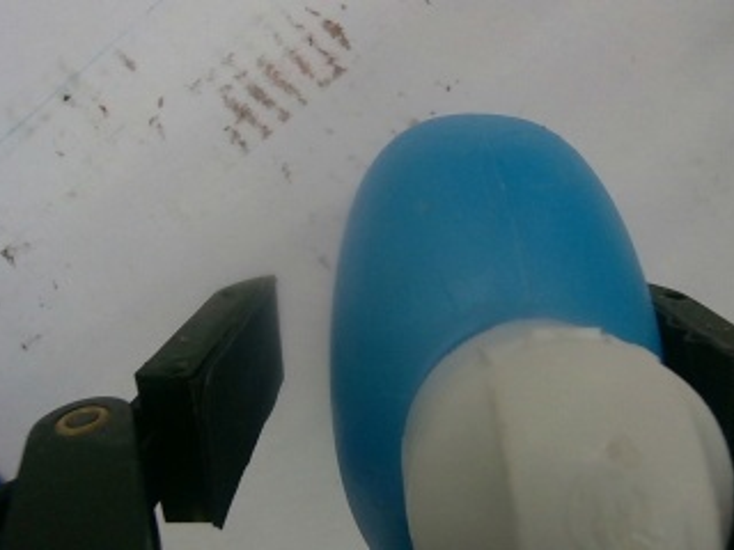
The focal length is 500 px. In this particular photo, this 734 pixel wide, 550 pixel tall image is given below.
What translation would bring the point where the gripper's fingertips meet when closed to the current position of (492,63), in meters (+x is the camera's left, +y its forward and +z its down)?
(-0.042, 0.115, -0.106)

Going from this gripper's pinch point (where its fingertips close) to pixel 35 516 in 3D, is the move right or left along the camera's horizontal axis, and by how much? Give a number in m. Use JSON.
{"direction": "left", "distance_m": 0.049}

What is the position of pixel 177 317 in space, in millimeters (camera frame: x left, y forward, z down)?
(87, 235, 20)

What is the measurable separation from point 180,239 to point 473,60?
0.16m

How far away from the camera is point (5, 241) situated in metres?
0.23

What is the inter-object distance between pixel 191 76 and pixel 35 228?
9.9 cm

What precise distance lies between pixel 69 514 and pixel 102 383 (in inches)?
8.30

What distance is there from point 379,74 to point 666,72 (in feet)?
0.45

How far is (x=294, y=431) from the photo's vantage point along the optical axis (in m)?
0.24

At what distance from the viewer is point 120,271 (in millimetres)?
235

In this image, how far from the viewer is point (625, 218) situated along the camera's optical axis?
0.23 m

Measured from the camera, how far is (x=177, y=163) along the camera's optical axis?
0.23 metres

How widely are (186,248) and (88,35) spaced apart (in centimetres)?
10.4

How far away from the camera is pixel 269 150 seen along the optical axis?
0.23 metres

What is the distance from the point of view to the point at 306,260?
233 millimetres

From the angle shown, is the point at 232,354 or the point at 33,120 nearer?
the point at 232,354

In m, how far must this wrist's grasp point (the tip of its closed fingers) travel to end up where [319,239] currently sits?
0.13

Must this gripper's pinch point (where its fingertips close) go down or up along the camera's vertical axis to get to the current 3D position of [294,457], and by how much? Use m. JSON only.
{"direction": "down", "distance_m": 0.079}

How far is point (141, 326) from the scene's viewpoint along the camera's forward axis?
9.29 inches

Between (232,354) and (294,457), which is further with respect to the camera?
(294,457)

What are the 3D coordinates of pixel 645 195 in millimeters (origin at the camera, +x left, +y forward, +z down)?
(-133, 230, -38)

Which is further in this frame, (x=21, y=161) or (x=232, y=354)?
(x=21, y=161)

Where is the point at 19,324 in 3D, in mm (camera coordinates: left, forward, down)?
(159, 237, 23)

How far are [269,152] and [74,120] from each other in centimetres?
8.8

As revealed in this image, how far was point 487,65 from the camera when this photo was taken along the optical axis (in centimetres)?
22.7
